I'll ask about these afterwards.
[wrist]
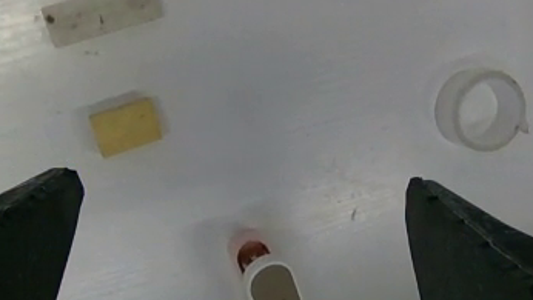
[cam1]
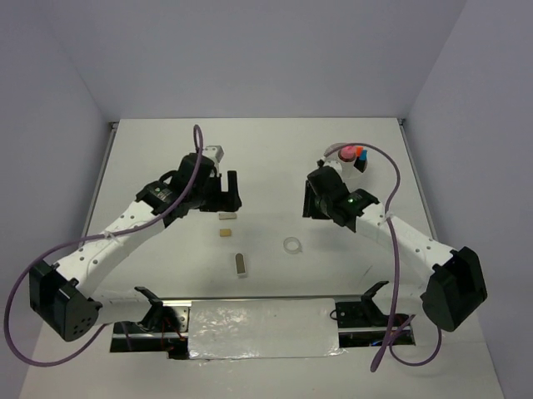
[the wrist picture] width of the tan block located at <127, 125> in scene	2.3cm
